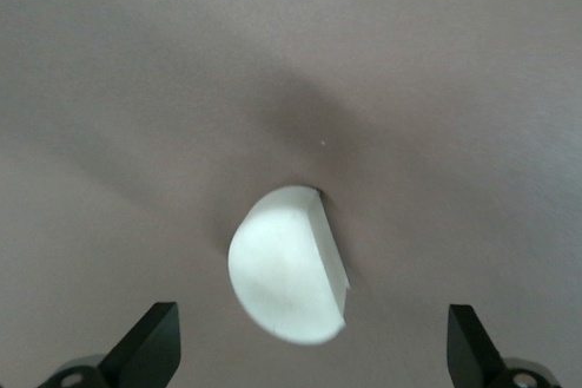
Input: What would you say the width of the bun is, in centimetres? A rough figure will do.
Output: 5 centimeters
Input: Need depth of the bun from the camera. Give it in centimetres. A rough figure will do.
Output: 19 centimeters
